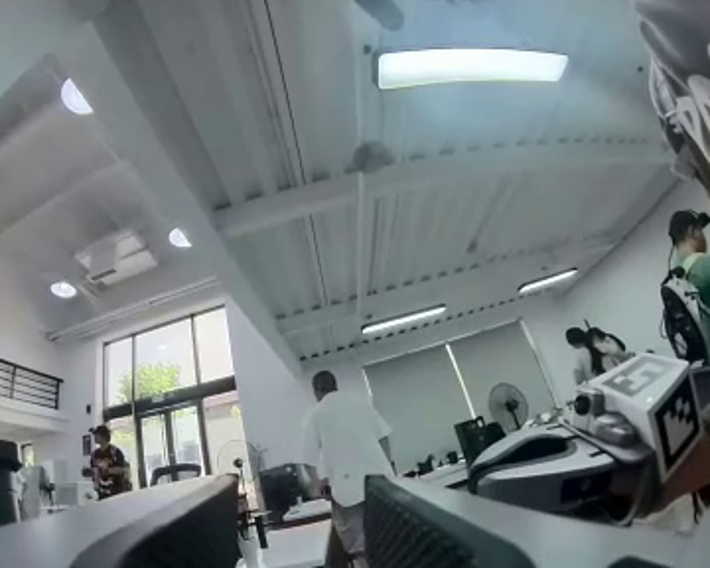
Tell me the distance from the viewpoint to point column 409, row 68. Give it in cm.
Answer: Looks like 129.1 centimeters.
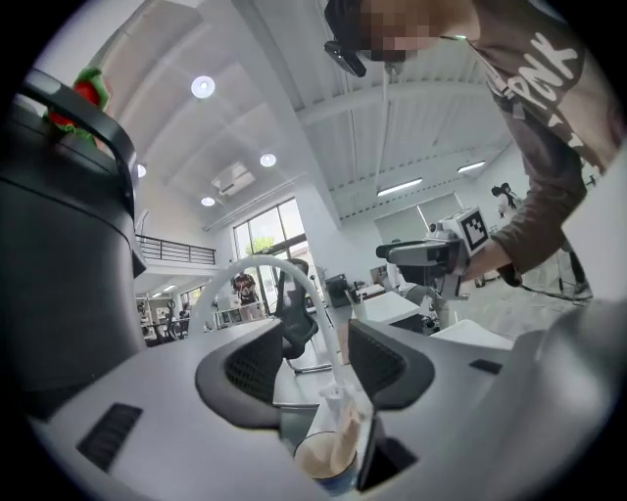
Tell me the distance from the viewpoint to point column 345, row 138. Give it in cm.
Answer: Looks like 187.0 centimeters.
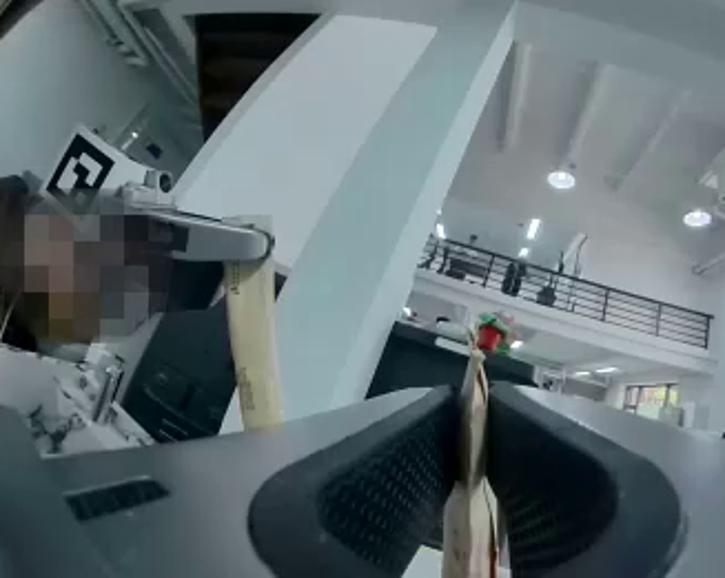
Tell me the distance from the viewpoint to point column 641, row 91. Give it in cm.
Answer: Looks like 344.0 centimeters.
